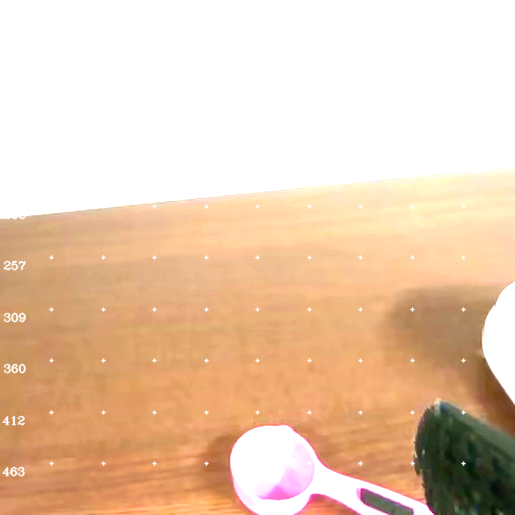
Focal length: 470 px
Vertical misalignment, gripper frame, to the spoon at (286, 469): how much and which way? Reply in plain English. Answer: Estimate: 14.8cm down.
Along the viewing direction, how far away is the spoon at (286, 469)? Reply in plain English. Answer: 25.9cm.
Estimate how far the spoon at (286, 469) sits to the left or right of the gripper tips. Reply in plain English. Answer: Maybe 4.5cm to the right.
